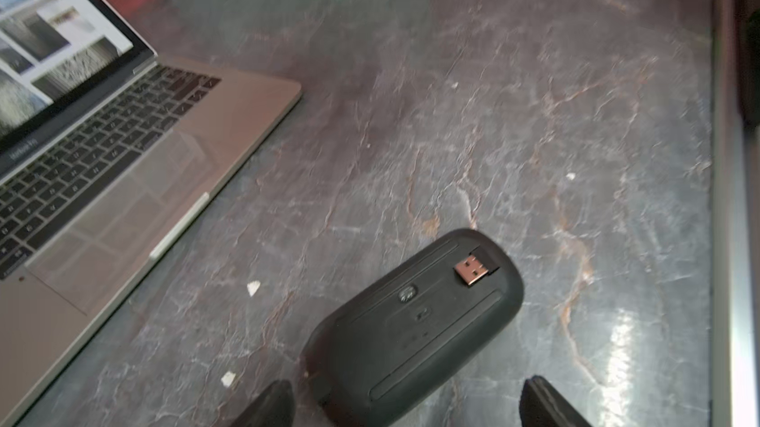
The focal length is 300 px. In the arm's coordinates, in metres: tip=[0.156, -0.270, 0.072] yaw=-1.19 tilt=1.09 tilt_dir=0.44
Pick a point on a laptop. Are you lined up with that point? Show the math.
Laptop: at (118, 132)
Going straight down, the gripper lands at: (420, 409)
Gap right in the image ≈ -0.273 m
Gap up in the image ≈ 0.213 m
Image right, in the arm's axes = (cos(yaw), sin(yaw)) = (cos(-1.19), sin(-1.19)) = (0.372, -0.928)
Image up, in the arm's axes = (-sin(yaw), cos(yaw)) = (0.928, 0.372)
Move = gap right * image right + gap up * image up = -0.273 * (0.372, -0.928) + 0.213 * (0.928, 0.372) = (0.096, 0.333) m
New position = tip + move = (0.156, -0.270) + (0.096, 0.333) = (0.252, 0.063) m
Distance to move = sqrt(0.096^2 + 0.333^2) = 0.347 m
Lined up (within 0.02 m)? 0.347 >= 0.02, so no
